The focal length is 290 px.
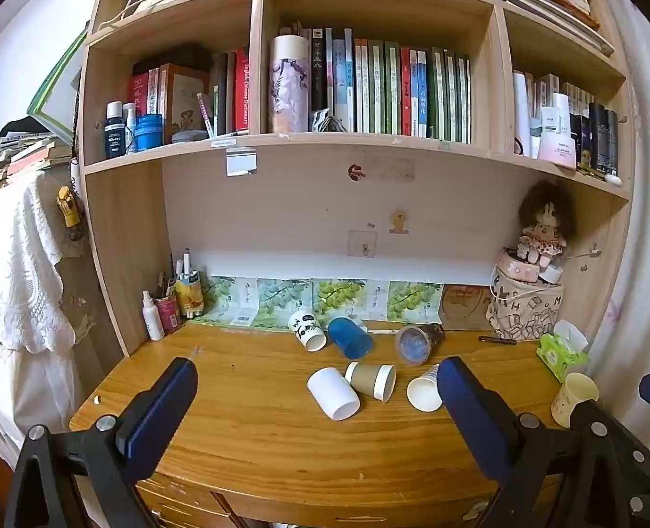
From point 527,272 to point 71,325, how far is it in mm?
1086

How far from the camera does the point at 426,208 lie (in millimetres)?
690

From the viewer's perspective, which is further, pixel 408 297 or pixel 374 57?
pixel 408 297

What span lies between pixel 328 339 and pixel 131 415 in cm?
63.9

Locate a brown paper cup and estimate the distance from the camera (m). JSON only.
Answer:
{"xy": [372, 380], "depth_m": 0.476}

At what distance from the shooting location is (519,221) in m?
0.673

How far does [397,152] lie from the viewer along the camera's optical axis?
0.649 m

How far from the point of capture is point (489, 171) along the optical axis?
0.639m

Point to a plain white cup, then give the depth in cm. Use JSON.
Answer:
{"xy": [333, 394], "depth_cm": 44.9}

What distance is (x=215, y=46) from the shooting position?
479 mm

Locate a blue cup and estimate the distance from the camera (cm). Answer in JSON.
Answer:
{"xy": [350, 338], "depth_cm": 60.9}

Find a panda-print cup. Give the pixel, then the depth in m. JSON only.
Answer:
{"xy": [307, 331], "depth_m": 0.628}

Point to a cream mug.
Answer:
[574,399]

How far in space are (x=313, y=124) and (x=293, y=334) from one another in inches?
19.07

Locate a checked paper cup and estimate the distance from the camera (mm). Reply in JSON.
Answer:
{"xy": [424, 389], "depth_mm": 471}

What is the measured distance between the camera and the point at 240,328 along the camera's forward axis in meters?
0.717

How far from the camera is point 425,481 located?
321 mm

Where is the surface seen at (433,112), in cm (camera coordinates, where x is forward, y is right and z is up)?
(48.3, 21.2, 29.7)

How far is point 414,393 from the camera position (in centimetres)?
47.8

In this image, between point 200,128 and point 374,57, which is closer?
point 374,57

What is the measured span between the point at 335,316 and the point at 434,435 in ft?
1.444

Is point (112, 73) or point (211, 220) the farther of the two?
point (211, 220)

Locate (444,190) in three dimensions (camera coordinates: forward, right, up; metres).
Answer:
(0.670, 0.301, 0.187)
